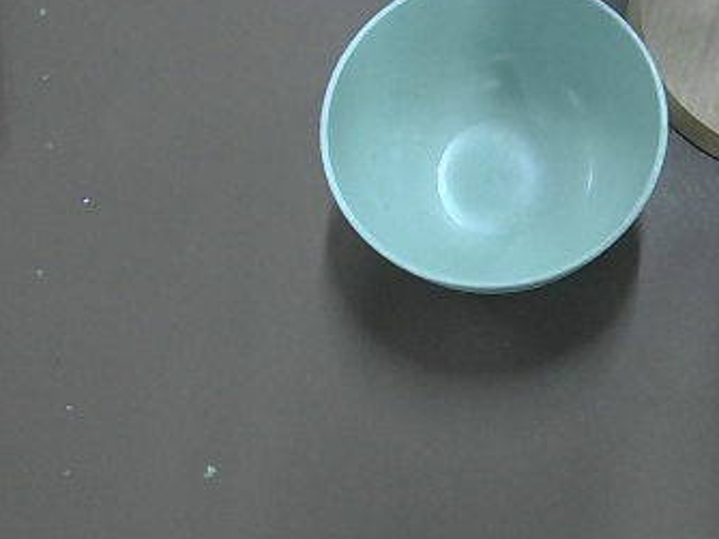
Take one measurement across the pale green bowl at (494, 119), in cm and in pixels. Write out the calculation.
Physical span ≈ 13.2 cm
Edges: (320, 130), (666, 130)
Span in pixels = 666 - 320 = 346 px
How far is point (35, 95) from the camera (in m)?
0.460
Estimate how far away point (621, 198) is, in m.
0.388
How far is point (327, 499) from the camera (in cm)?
40.4
